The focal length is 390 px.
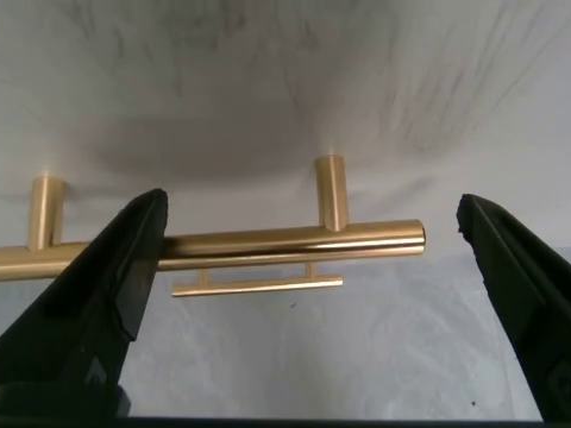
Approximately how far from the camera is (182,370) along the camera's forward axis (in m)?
0.488

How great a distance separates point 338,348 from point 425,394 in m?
0.115

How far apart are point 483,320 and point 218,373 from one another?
0.336 metres

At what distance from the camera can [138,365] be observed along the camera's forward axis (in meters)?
0.491

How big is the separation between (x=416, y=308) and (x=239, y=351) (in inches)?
9.00

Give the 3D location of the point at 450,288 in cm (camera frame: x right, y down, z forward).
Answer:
(20.8, 9.4, 48.8)

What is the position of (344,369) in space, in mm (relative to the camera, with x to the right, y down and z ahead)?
(72, 190, 475)

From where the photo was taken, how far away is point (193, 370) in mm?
487

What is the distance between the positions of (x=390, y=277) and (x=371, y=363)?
0.108 meters

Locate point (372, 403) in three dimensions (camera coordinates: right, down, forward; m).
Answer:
(0.105, 0.228, 0.465)

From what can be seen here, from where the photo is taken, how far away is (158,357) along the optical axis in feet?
1.615

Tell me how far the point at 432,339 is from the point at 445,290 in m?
0.063

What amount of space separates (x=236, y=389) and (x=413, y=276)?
0.263 m

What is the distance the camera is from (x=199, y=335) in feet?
1.622

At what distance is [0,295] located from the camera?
20.40 inches

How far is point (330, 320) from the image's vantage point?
489mm

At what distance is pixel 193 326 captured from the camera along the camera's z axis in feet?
1.630

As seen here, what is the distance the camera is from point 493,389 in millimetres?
459
